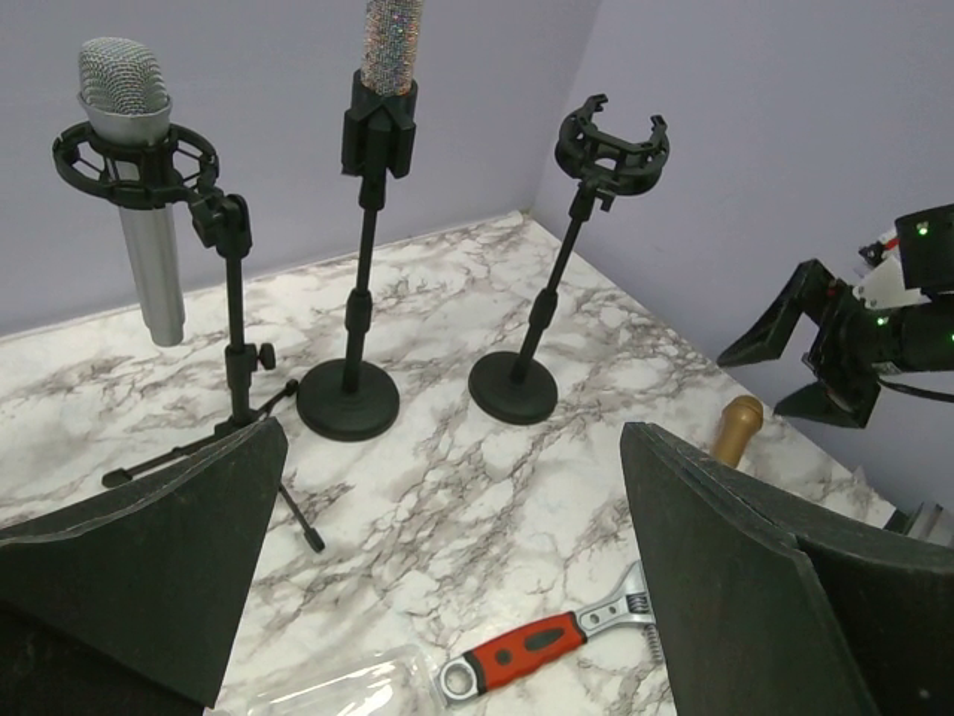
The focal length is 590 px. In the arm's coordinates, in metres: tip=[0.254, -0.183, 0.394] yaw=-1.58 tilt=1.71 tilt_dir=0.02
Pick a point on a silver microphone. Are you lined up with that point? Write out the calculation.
Silver microphone: pixel (124, 97)
Spot straight below the gripper: below the image
Error right in the image: about -0.197 m
Error up in the image: about 0.259 m
Image right, in the arm's axes = (cos(yaw), sin(yaw)) = (cos(-1.58), sin(-1.58)) = (-0.009, -1.000)
Image up, in the arm's axes = (-sin(yaw), cos(yaw)) = (1.000, -0.009)
Move = error right * image right + error up * image up = -0.197 * (-0.009, -1.000) + 0.259 * (1.000, -0.009) = (0.261, 0.195) m
Target = tip + move = (0.254, -0.183) + (0.261, 0.195) = (0.515, 0.012) m
Length of the move = sqrt(0.261^2 + 0.195^2) = 0.326 m
Lined up (within 0.02 m)? 0.326 >= 0.02, so no
